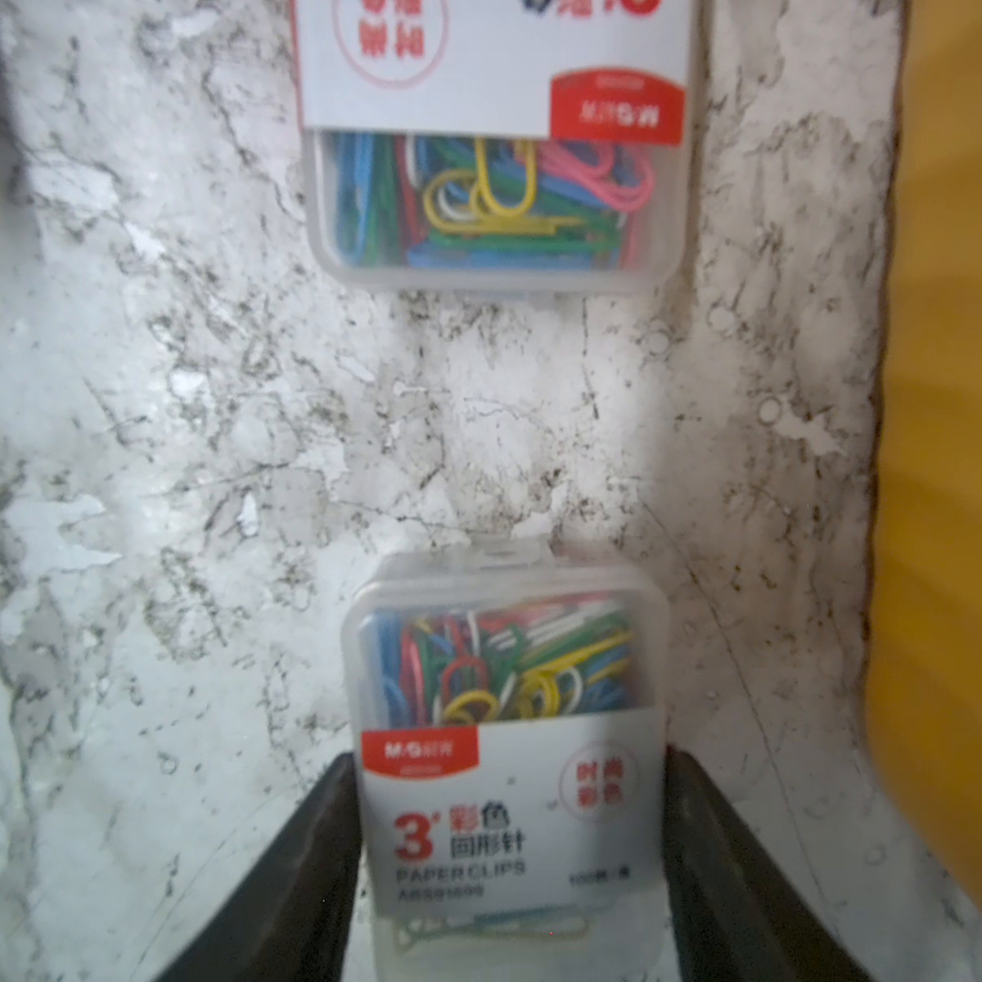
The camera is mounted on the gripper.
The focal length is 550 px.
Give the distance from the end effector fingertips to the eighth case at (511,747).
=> Looks like 1.4 centimetres.
